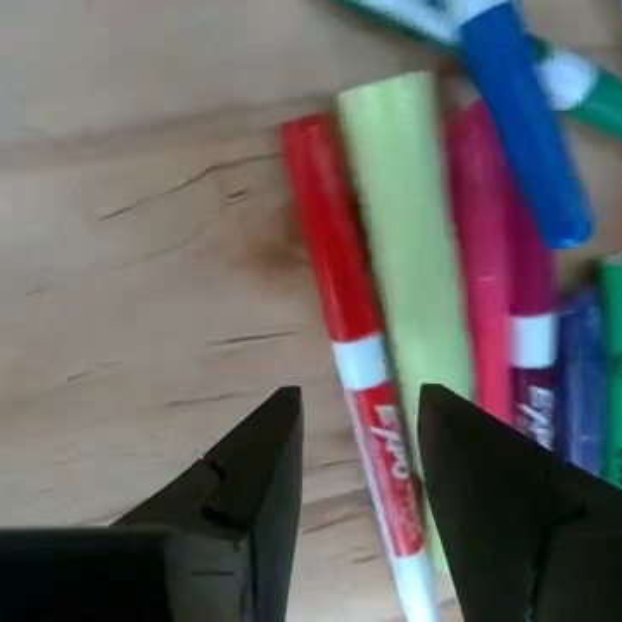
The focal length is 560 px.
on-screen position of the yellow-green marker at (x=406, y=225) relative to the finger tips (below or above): above
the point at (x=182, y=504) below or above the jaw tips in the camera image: below
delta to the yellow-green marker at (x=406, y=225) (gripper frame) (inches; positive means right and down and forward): 0.3, -1.3, 0.7
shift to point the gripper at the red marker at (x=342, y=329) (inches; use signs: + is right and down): -0.2, -0.4
